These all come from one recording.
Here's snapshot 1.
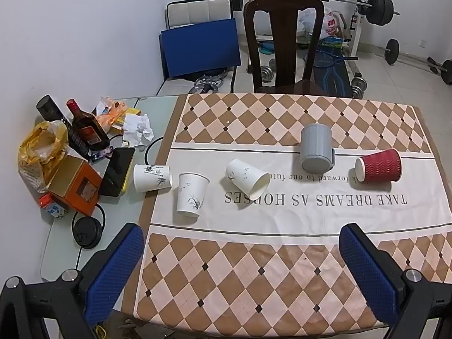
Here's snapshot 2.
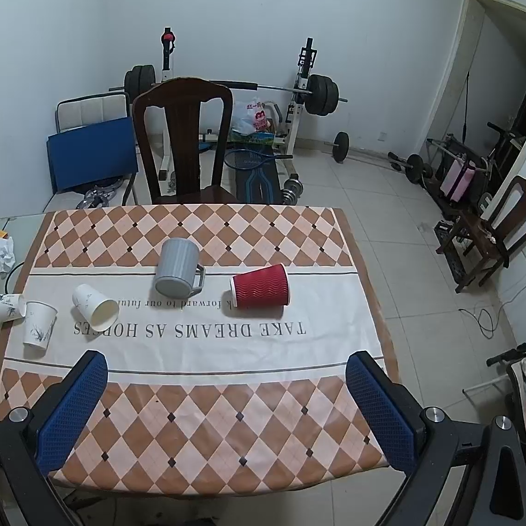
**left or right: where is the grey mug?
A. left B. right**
A

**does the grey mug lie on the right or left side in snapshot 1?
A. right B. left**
A

